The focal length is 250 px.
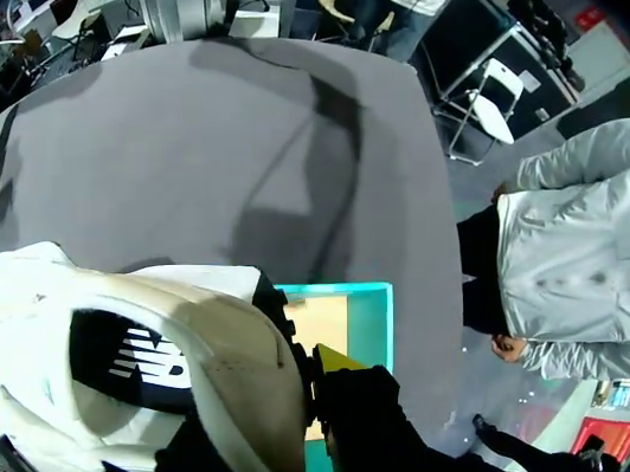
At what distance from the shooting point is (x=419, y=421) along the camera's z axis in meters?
0.40

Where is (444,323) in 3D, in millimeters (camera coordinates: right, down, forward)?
(275, 179, 453)

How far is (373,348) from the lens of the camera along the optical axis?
31.2cm

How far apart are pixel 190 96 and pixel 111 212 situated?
0.938 feet

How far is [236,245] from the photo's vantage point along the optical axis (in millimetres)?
391

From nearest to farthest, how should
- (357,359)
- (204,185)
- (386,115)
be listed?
(357,359), (204,185), (386,115)

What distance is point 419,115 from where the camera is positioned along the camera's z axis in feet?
1.84

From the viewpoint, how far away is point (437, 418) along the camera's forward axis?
40.4 centimetres

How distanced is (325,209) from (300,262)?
0.10 metres

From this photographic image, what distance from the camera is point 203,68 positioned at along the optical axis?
447 millimetres

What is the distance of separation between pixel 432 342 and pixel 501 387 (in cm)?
189.9

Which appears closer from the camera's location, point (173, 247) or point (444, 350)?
point (173, 247)

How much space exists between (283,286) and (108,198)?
1.269 feet

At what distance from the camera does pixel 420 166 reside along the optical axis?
520 millimetres

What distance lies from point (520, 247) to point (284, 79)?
0.64 metres

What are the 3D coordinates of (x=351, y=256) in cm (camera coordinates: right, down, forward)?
(6.3, 3.5, 43.3)

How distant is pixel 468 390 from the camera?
128.6 centimetres

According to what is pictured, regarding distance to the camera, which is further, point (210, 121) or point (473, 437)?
point (473, 437)

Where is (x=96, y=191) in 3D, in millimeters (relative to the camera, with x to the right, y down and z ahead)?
(-421, -99, 343)

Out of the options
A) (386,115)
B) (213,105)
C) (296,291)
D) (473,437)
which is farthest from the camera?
(473,437)

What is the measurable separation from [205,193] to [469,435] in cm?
233.7

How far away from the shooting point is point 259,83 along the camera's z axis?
0.47 meters
